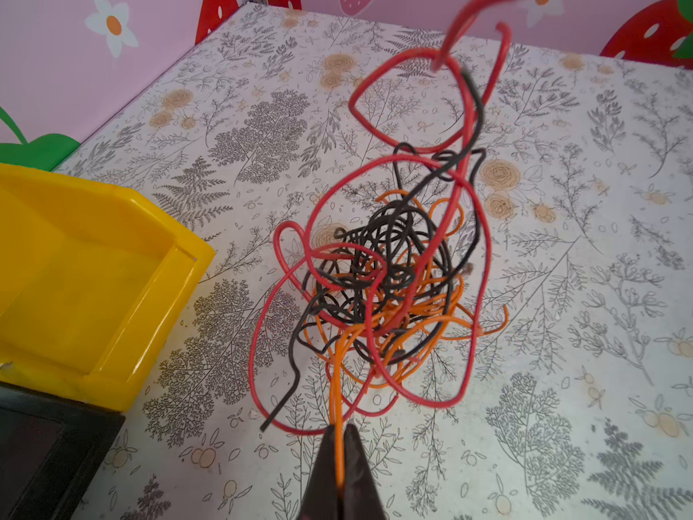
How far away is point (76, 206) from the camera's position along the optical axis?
0.736 feet

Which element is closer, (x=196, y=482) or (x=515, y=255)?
(x=196, y=482)

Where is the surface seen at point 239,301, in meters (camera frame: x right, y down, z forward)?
(-0.090, 0.033, 0.242)

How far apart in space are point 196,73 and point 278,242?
0.321m

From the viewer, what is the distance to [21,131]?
12.92 inches

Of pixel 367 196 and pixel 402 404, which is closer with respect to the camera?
pixel 402 404

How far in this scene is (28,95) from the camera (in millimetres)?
328

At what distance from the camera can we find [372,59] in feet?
1.362

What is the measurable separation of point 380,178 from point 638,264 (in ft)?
0.758

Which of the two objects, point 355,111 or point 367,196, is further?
point 355,111

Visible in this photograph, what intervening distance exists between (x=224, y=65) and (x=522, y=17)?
0.441 m

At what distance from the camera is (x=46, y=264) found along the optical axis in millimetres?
262

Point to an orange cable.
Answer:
[335,396]

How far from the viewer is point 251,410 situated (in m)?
0.201

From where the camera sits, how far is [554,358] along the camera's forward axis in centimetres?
21.0

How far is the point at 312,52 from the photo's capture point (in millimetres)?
431

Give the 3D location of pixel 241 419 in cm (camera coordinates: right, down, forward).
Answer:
(-7.4, 10.4, 19.8)

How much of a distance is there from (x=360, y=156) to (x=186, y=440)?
0.283m
